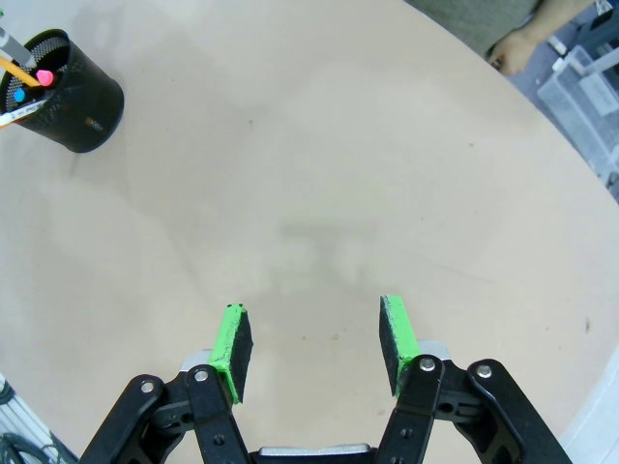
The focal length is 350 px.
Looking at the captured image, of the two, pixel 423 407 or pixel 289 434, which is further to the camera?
pixel 289 434

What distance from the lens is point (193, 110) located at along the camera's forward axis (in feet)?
0.928

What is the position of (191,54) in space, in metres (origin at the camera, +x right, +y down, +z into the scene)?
(-0.111, -0.173, 0.285)

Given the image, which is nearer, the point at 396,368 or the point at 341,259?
the point at 396,368

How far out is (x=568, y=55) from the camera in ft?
4.019

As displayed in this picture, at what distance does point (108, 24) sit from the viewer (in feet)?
0.937

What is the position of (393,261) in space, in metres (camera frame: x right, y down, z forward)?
(0.068, 0.018, 0.283)

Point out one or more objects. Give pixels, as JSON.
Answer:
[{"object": "orange pencil", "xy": [16, 72]}]

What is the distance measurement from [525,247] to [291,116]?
245 millimetres

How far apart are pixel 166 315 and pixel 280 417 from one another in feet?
0.429

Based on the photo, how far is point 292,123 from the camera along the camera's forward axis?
0.934 feet

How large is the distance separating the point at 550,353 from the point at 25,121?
0.509 m

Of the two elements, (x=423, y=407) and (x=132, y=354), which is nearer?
(x=423, y=407)

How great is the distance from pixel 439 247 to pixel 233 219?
0.570 ft

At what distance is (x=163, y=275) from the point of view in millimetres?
277

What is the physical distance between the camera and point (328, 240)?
0.282m

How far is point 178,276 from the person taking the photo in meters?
0.278

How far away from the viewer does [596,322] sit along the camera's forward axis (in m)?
0.288
